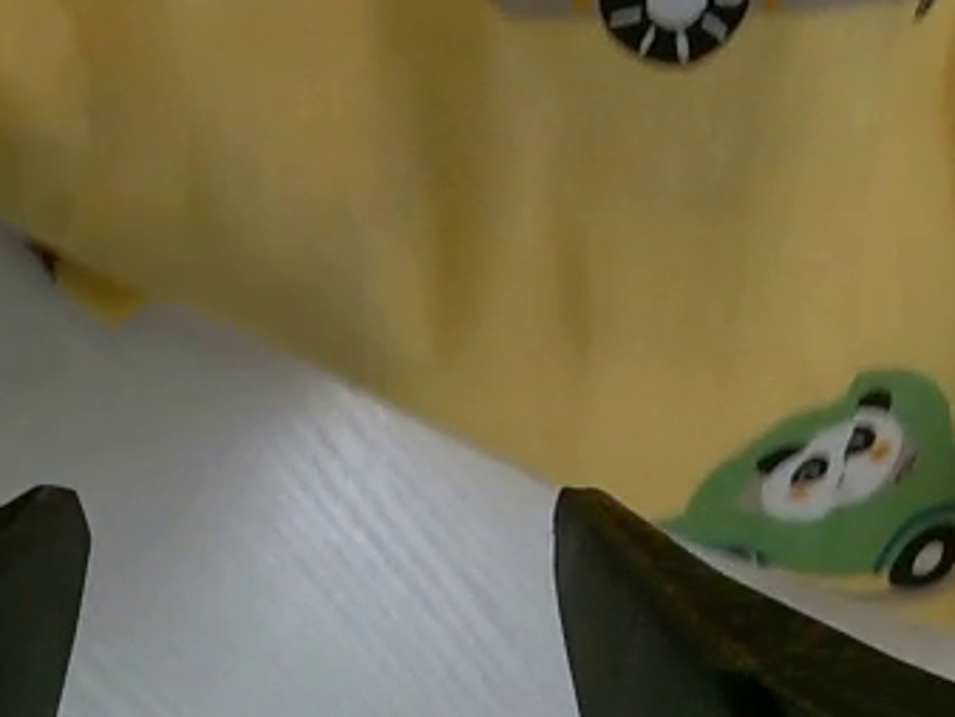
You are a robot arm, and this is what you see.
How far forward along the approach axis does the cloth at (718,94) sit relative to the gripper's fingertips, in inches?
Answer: Still 1.6 in.
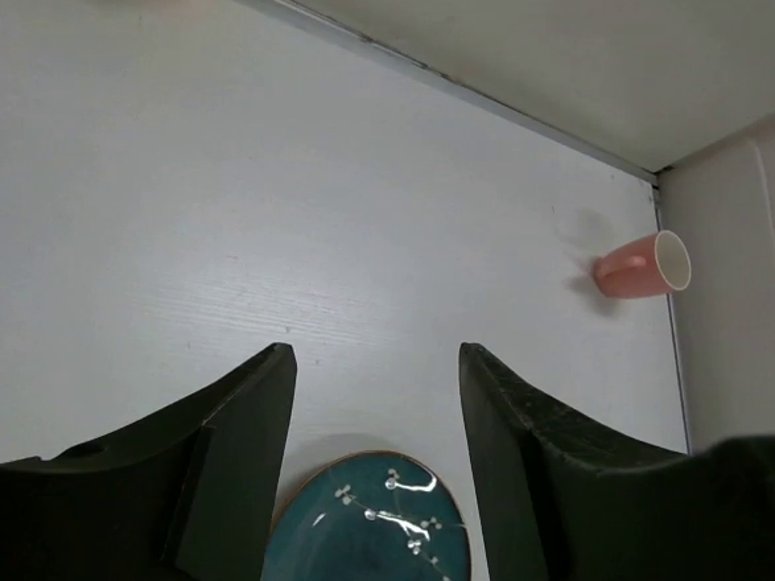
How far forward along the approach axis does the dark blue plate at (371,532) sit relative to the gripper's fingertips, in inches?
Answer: Still 1.7 in.
